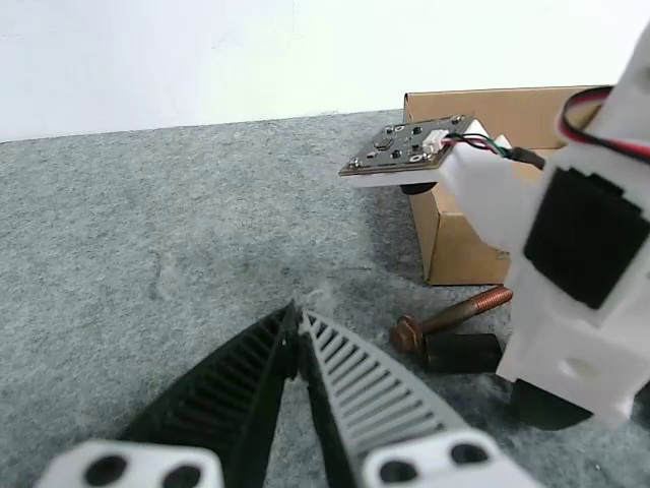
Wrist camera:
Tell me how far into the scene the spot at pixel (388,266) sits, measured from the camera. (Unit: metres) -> 0.28m
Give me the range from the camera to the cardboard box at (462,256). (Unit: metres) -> 0.24m
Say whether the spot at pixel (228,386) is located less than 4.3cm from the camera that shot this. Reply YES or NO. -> NO
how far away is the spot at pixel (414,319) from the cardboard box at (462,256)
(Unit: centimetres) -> 4cm
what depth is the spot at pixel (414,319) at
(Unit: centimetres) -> 24cm
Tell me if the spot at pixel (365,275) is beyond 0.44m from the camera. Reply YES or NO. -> NO
